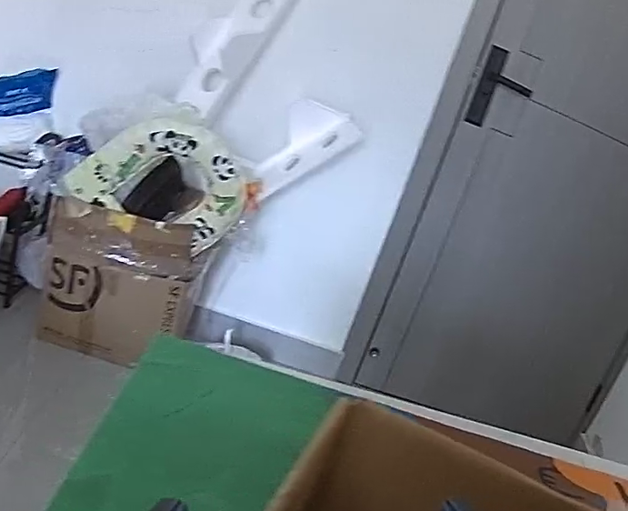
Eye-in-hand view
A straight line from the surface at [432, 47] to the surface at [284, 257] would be 2.4ft long.
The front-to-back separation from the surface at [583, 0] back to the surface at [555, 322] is 0.9ft.
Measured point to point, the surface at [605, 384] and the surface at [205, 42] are 5.2ft apart.
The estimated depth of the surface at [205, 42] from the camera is 5.5ft.
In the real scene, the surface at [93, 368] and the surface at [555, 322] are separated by 4.4ft, point to point.
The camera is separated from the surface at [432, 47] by 5.8ft.
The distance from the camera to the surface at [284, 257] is 6.4ft.
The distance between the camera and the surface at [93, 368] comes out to 5.5ft.
